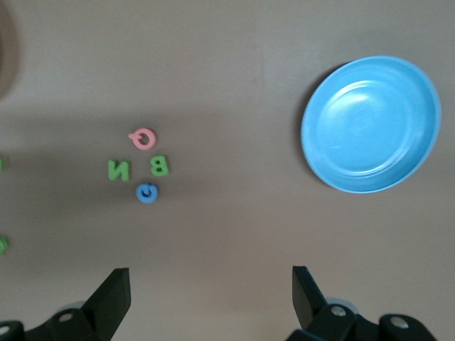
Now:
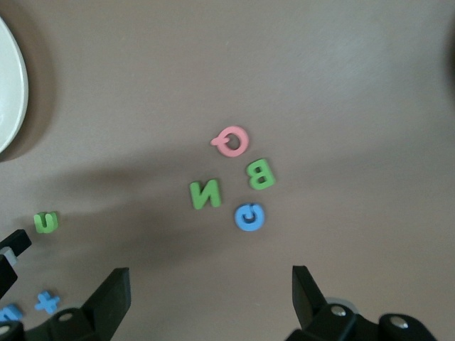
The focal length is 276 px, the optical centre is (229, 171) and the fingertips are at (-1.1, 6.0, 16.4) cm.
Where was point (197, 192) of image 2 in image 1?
[112, 168]
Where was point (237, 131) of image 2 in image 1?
[148, 132]
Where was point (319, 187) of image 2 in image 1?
[199, 183]
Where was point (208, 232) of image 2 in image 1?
[116, 197]
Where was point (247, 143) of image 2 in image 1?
[153, 143]
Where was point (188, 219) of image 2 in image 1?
[103, 185]
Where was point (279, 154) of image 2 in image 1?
[174, 155]
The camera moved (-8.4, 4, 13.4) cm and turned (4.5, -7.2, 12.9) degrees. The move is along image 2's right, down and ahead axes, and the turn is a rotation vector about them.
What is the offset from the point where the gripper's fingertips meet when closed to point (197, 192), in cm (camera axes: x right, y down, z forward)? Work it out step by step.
Match in image 1: (112, 168)
Lens distortion: small
Without the rotation = (112, 168) rotated by (-4.5, 7.2, -12.9) degrees = (155, 211)
Parallax in x = 155 − 197 = -42 px
Pixels from centre = 155 − 229 = -74 px
Depth = (focal length × move right − pixels from centre × move ahead) ÷ parallax = (276 × (-8.4) − (-74) × 13.4) ÷ (-42) = (-2318.4 − (-991.6)) ÷ (-42) = -1326.8 ÷ (-42) = 31.6 cm
Right of the camera = (x − centre x) × depth ÷ focal length = (197 − 229) × 31.6 ÷ 276 = -3.7 cm
Down from the camera = (y − centre y) × depth ÷ focal length = (192 − 171) × 31.6 ÷ 276 = 2.4 cm
Offset = (right, down, depth) − fingertips = (-3.7, 2.4, 31.6) − (-1.1, 6.0, 16.4) = (-2.6, -3.6, 15.2) cm
Would closing now pinch that exact spot? no
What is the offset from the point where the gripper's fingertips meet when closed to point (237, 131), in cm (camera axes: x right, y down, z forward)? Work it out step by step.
Match in image 1: (148, 132)
Lens distortion: small
Without the rotation = (148, 132) rotated by (-4.5, 7.2, -12.9) degrees = (181, 169)
Parallax in x = 181 − 237 = -56 px
Pixels from centre = 181 − 229 = -48 px
Depth = (focal length × move right − pixels from centre × move ahead) ÷ parallax = (276 × (-8.4) − (-48) × 13.4) ÷ (-56) = (-2318.4 − (-643.2)) ÷ (-56) = -1675.2 ÷ (-56) = 29.9 cm
Right of the camera = (x − centre x) × depth ÷ focal length = (237 − 229) × 29.9 ÷ 276 = 0.9 cm
Down from the camera = (y − centre y) × depth ÷ focal length = (131 − 171) × 29.9 ÷ 276 = -4.3 cm
Offset = (right, down, depth) − fingertips = (0.9, -4.3, 29.9) − (-1.1, 6.0, 16.4) = (2.0, -10.3, 13.5) cm
Would closing now pinch that exact spot? no
